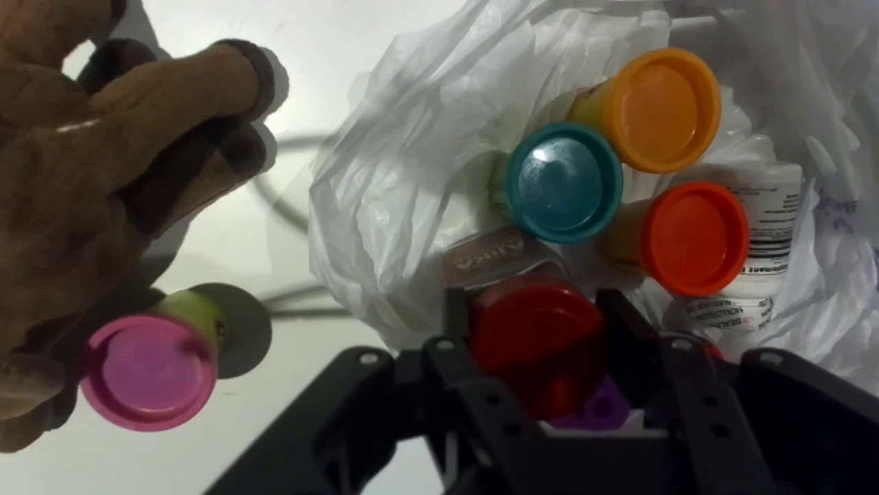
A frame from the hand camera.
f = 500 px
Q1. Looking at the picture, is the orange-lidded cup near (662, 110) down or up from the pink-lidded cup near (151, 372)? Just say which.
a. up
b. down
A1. a.

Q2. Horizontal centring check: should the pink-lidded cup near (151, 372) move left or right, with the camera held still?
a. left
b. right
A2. b.

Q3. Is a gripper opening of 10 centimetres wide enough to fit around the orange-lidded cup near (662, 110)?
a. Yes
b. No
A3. a.

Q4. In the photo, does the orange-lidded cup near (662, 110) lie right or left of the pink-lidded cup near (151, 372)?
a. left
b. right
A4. b.

